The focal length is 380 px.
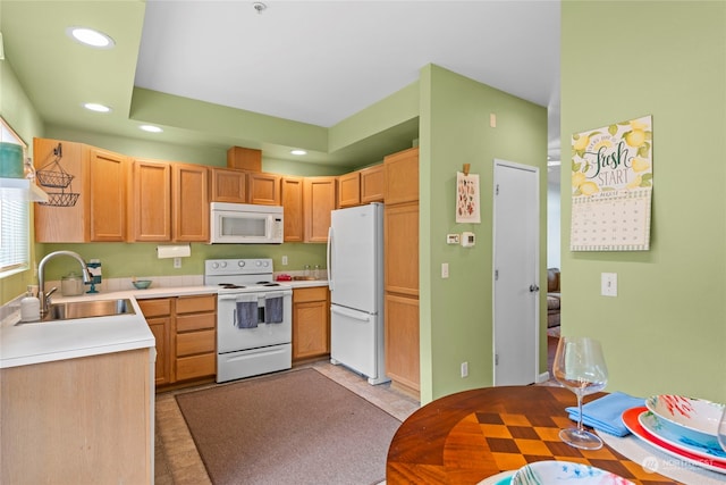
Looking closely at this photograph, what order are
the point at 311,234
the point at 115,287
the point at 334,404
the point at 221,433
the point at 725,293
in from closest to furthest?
the point at 725,293
the point at 221,433
the point at 334,404
the point at 115,287
the point at 311,234

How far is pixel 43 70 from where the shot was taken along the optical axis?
7.70ft

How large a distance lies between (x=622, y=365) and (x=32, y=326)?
115 inches

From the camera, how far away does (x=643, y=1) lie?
1677mm

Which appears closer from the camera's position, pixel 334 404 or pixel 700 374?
pixel 700 374

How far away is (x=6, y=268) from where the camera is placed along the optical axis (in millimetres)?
2232

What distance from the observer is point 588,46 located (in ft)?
6.16

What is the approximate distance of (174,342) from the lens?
343 centimetres

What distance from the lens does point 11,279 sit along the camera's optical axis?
2322 millimetres

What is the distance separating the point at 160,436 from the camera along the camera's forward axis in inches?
102

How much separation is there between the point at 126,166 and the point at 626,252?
391 cm

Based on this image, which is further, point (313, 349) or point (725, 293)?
point (313, 349)

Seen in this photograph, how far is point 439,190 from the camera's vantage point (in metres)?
2.89

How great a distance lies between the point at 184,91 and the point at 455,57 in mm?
2284

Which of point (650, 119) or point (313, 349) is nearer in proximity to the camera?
point (650, 119)

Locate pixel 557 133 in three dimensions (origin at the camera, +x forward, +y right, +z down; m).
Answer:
(4.72, 2.43, -1.36)

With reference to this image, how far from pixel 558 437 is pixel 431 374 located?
6.47 feet

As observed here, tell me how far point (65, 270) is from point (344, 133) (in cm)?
295

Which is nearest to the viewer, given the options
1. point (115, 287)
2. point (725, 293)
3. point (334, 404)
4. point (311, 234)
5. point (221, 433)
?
point (725, 293)

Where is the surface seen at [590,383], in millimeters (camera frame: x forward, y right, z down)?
(912, 548, 339)

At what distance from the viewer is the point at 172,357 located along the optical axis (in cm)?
342

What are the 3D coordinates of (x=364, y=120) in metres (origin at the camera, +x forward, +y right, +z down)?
(3.71, 0.02, -1.19)

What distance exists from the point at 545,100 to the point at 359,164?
7.43 ft
